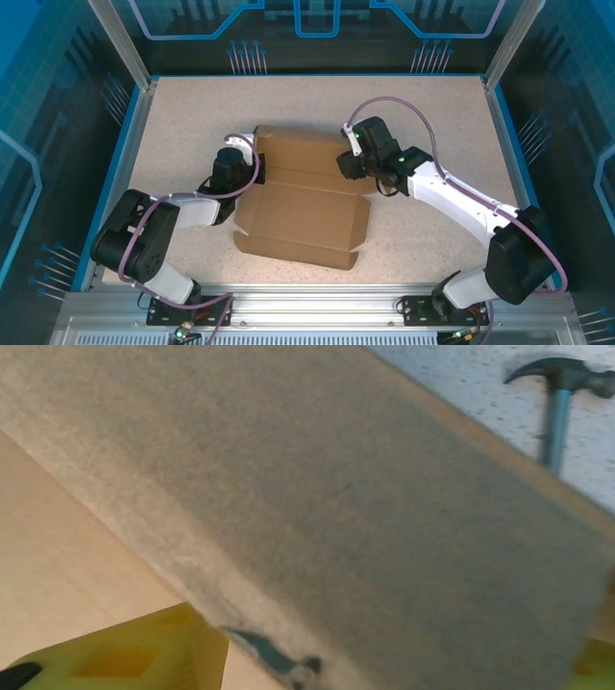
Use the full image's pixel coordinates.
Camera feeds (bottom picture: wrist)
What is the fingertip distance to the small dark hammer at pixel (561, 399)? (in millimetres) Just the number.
234
